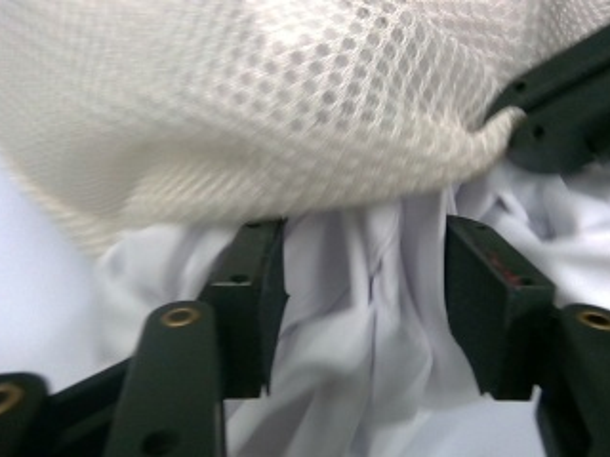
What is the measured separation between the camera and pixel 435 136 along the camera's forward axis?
0.274 feet

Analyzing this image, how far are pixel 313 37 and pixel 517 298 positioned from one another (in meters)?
0.057

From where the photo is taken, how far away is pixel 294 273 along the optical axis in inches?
3.92

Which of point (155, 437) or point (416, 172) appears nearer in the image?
point (155, 437)

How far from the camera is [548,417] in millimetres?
60

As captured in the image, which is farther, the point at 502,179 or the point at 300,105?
the point at 502,179

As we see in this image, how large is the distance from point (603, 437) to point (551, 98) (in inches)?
3.00

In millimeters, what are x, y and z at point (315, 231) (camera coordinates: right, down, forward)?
(3, 1, 98)

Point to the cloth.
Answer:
[376, 315]

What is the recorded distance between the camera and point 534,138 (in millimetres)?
96

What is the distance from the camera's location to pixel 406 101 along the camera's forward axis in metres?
0.081

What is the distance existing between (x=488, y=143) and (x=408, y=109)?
23 mm

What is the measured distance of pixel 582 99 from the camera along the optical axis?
0.083 metres

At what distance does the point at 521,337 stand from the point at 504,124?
1.99 inches

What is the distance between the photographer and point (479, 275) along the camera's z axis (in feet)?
0.240

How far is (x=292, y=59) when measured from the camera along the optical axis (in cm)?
7.6

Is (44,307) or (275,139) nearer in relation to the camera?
(275,139)

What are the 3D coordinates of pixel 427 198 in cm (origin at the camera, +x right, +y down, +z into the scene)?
(2.8, -0.7, 9.4)
